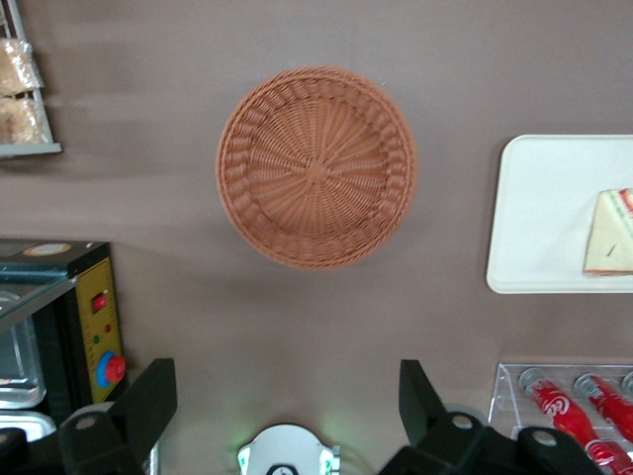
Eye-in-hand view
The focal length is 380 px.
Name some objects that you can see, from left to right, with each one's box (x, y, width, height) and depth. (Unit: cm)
clear plastic container: [0, 291, 45, 118]; 60.3 cm
black yellow toaster oven: [0, 238, 126, 186]; 55.2 cm
round wicker basket: [217, 66, 200, 203]; 59.8 cm
white rectangular tray: [487, 136, 146, 158]; 61.9 cm
clear plastic bin: [489, 363, 144, 93]; 73.9 cm
red soda bottle: [518, 368, 115, 107]; 61.2 cm
red soda bottle: [574, 373, 59, 68]; 64.3 cm

